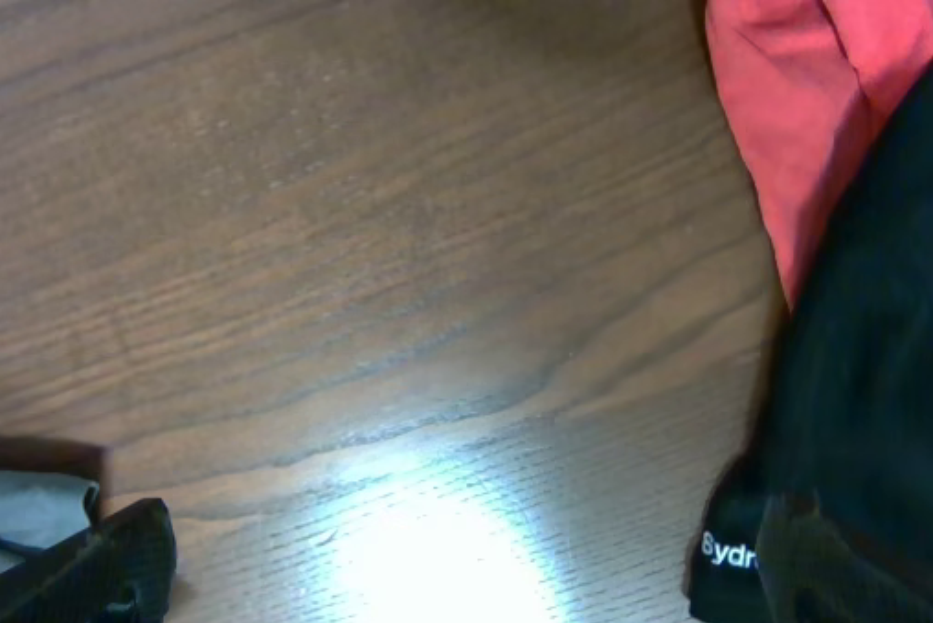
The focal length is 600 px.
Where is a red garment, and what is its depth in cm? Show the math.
Position in the image: (820, 61)
Edge pixels: (709, 47), (869, 144)
Size in pixels = √((869 − 709)² + (144 − 47)²) = 187 px
Real size ≈ 7.2 cm
Distance = focal length × real size / size in pixels = 600 × 7.2 / 187 = 23.1 cm
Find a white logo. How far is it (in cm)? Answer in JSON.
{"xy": [737, 554], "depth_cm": 25.0}
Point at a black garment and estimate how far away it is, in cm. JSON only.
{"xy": [893, 416], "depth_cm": 23.2}
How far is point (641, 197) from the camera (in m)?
0.241
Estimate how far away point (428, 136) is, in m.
0.241
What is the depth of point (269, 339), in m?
0.255
